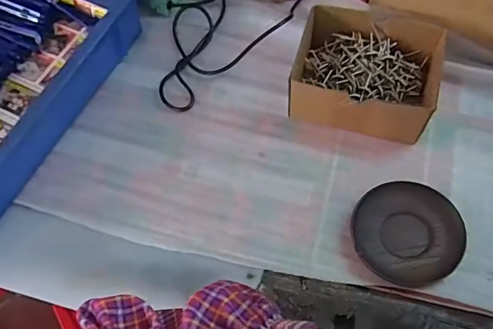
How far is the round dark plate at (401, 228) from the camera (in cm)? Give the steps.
Opposite edges: (351, 234), (466, 234)
True size ≈ 12.3 cm
Size in the image = 466 − 351 = 115 px
Focal length ≈ 430 px
Distance from the camera = focal length × true size / size in the image = 430 × 12.3 / 115 = 46.0 cm
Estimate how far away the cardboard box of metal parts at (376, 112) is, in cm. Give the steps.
Opposite edges: (294, 57), (439, 89)
True size ≈ 17.5 cm
Size in the image = √((439 − 294)² + (89 − 57)²) = 148 px
Distance from the camera = focal length × true size / size in the image = 430 × 17.5 / 148 = 50.8 cm
